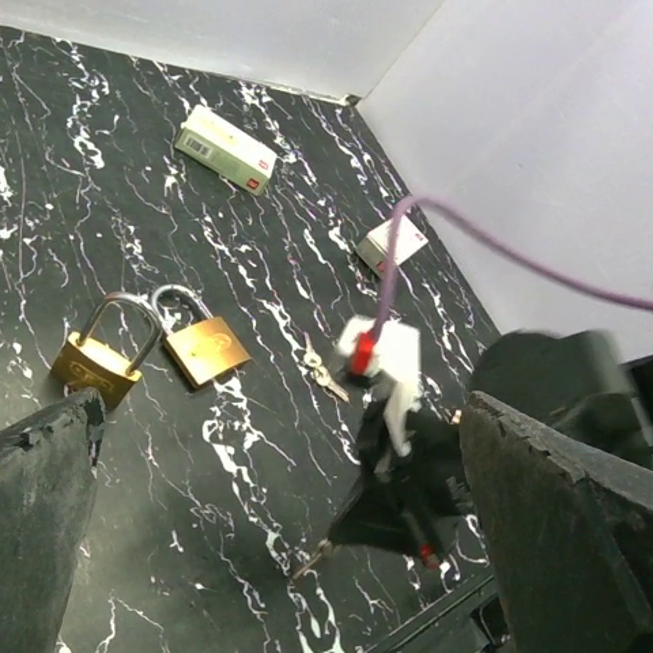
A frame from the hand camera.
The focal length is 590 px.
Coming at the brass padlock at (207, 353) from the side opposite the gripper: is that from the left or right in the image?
left
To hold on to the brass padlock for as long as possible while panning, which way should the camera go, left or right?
left
